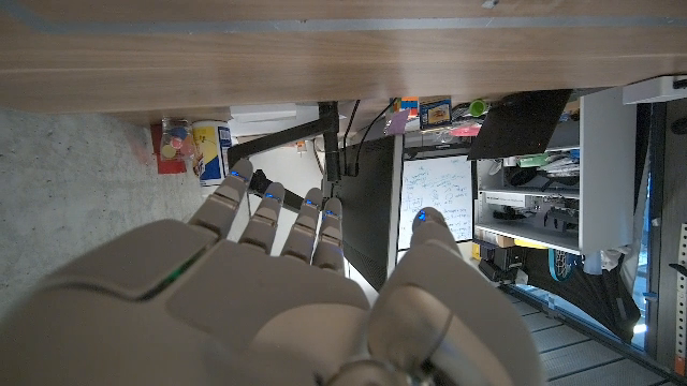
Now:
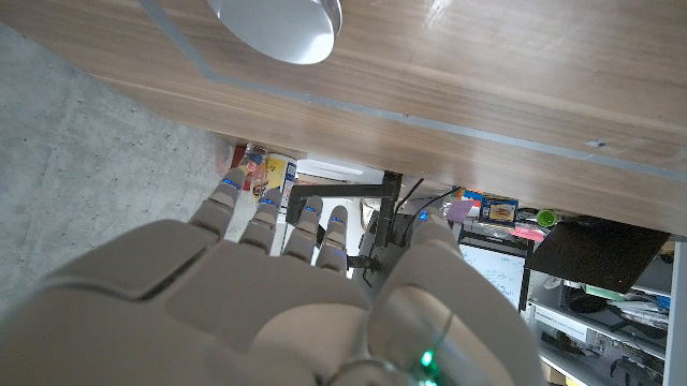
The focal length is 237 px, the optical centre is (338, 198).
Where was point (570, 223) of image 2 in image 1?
[498, 107]
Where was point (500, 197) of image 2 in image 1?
[434, 99]
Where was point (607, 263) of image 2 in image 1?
[528, 132]
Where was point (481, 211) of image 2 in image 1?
[421, 120]
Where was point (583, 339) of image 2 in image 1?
[523, 205]
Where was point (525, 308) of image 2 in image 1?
[477, 196]
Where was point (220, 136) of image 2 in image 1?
[124, 118]
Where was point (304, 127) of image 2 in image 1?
[205, 72]
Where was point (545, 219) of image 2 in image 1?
[477, 109]
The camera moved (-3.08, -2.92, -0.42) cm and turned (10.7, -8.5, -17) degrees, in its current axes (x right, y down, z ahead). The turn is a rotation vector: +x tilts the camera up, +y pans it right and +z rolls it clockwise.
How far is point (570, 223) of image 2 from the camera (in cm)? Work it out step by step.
In image 1: (498, 107)
Lens distortion: small, but non-square pixels can throw off triangulation
Estimated depth ≈ 81.8 cm
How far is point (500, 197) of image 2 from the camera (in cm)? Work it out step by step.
In image 1: (434, 99)
Lens distortion: small, but non-square pixels can throw off triangulation
Estimated depth ≈ 70.7 cm
